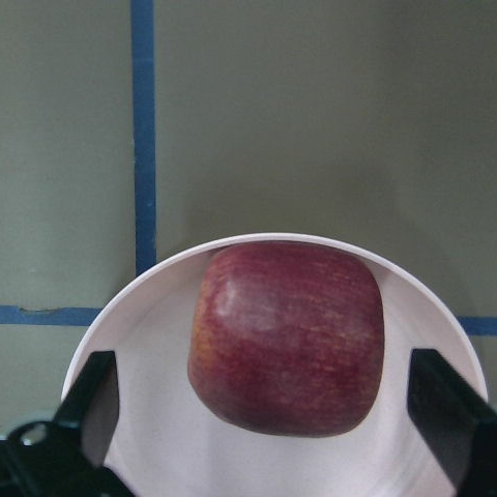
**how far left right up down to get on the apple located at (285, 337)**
right: 0.7 centimeters and up: 1.0 centimeters

